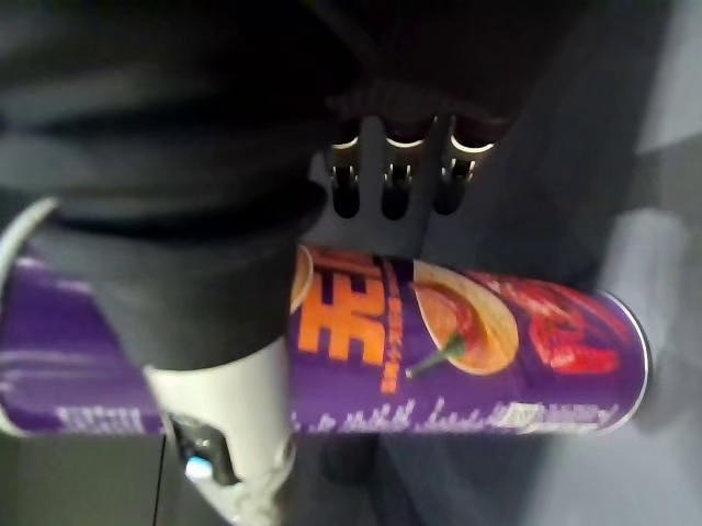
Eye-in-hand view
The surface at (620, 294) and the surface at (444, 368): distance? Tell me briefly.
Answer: Straight line: 10.0 cm.
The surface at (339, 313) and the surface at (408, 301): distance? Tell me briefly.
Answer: Straight line: 2.4 cm.
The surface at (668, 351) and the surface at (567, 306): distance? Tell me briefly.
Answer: Straight line: 4.1 cm.
